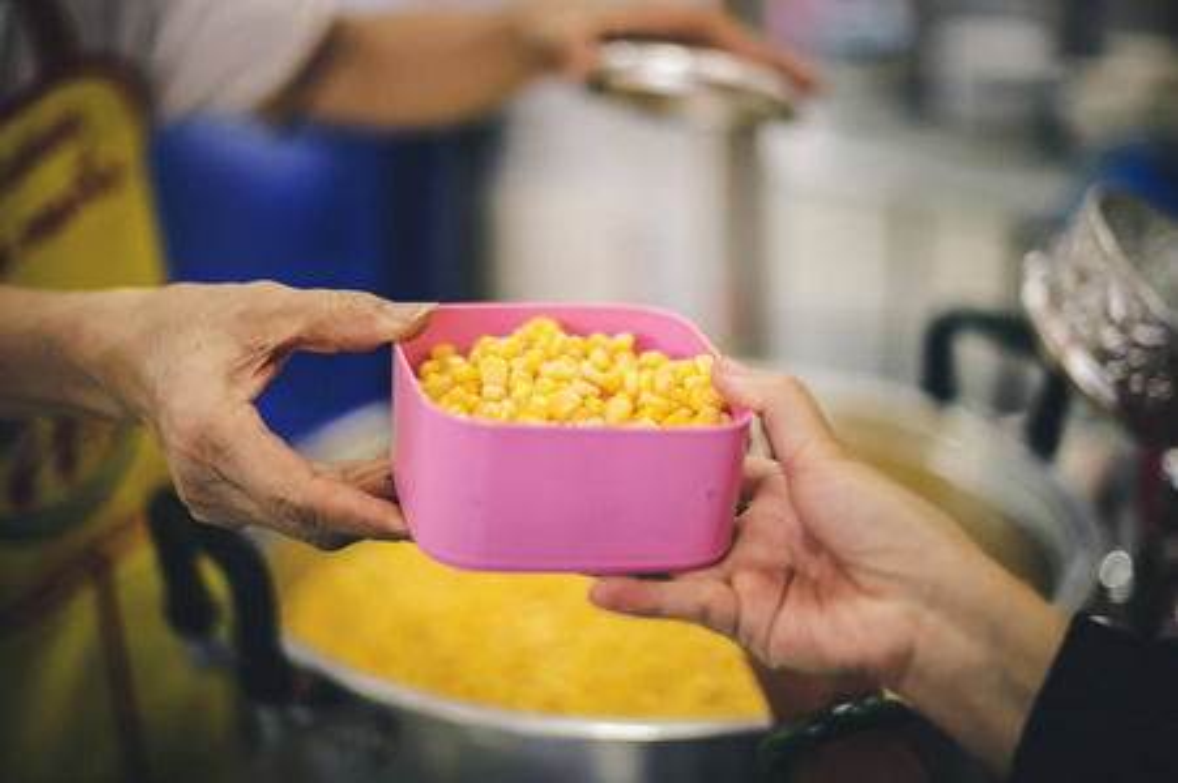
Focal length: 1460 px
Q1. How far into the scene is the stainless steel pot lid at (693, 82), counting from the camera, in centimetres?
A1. ~94.2 centimetres

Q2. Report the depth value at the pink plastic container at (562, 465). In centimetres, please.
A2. ~52.7 centimetres

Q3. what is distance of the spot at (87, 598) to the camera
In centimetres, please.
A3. ~94.0 centimetres

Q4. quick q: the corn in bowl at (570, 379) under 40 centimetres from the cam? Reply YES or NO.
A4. NO

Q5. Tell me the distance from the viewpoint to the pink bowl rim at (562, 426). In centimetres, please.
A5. ~51.9 centimetres

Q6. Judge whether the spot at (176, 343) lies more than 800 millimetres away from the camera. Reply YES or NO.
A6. NO

